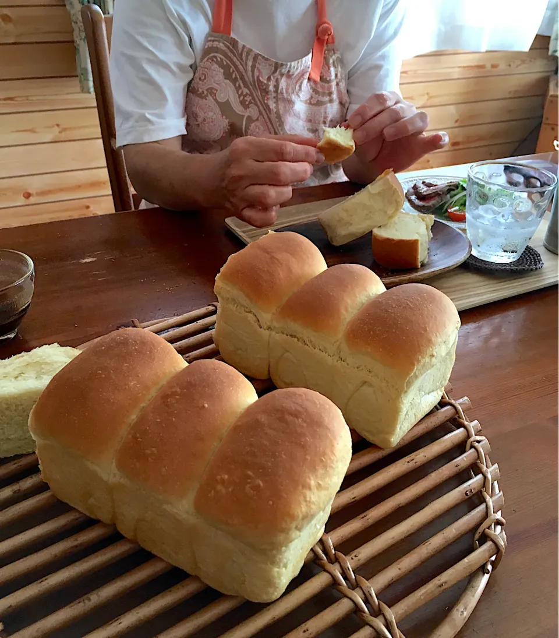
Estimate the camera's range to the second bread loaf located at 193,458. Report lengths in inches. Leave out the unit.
20.3
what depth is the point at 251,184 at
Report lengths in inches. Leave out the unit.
32.4
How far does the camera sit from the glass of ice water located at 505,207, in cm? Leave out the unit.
78.7
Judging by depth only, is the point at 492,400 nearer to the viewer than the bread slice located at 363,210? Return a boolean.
true
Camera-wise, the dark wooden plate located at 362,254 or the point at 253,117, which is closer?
dark wooden plate located at 362,254
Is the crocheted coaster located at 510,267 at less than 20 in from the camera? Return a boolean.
false
